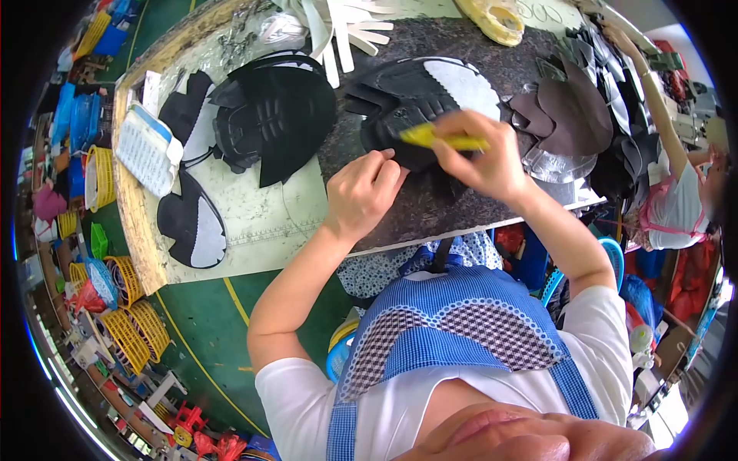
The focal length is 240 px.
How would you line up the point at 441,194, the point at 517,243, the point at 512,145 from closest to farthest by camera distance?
the point at 512,145, the point at 441,194, the point at 517,243

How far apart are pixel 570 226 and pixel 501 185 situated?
0.127 m

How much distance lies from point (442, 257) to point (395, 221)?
0.141 meters

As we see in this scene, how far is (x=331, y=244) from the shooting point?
0.991ft

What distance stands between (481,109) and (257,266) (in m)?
0.446

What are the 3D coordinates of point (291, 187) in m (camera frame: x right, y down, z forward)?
(-0.140, -0.063, 0.353)

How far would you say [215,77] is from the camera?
0.285 metres

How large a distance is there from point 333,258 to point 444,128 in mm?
216

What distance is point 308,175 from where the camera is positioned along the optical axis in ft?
1.135

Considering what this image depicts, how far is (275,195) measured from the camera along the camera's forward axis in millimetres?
355

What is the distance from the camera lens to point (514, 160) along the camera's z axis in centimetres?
21.9

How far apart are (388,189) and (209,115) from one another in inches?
13.61

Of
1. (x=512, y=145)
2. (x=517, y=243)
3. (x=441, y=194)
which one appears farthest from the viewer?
(x=517, y=243)

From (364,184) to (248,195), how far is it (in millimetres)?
225

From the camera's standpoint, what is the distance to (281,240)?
372mm

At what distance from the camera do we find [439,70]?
27.0 centimetres

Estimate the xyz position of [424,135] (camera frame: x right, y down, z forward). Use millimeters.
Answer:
(55, -114, 274)

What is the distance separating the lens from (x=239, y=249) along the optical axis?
0.375 m

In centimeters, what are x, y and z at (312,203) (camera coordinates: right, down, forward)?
(-10.6, -3.7, 35.9)

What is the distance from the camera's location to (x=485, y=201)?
340 mm

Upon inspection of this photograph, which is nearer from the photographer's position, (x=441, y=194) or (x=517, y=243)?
(x=441, y=194)
